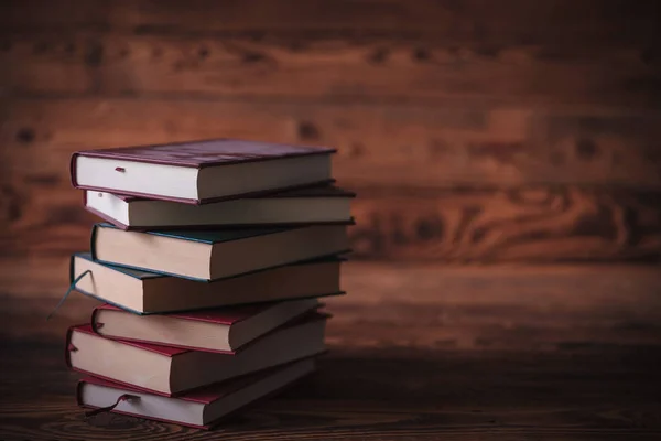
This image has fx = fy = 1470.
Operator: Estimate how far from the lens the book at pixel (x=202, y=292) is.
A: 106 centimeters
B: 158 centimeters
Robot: A
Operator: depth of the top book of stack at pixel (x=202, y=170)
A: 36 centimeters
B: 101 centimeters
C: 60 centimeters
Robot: B
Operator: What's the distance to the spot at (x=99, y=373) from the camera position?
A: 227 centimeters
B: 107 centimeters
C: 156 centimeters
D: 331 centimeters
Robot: B
